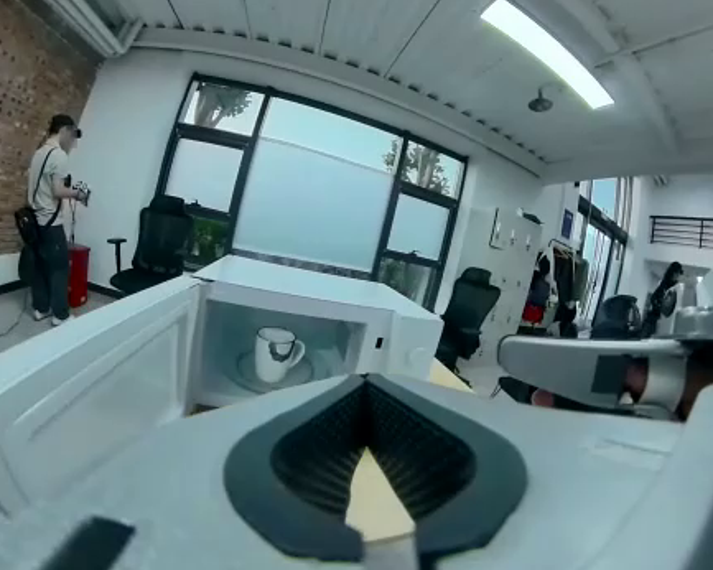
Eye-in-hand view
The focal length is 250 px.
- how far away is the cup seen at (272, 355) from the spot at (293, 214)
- around 2.37 metres
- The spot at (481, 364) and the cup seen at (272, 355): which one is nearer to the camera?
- the cup seen at (272, 355)
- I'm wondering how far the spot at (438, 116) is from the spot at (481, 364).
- around 2.94 metres
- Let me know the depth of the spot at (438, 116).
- around 2.34 metres
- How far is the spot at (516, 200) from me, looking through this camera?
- around 3.00 metres
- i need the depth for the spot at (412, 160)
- around 2.76 metres
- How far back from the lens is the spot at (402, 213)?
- around 2.87 metres
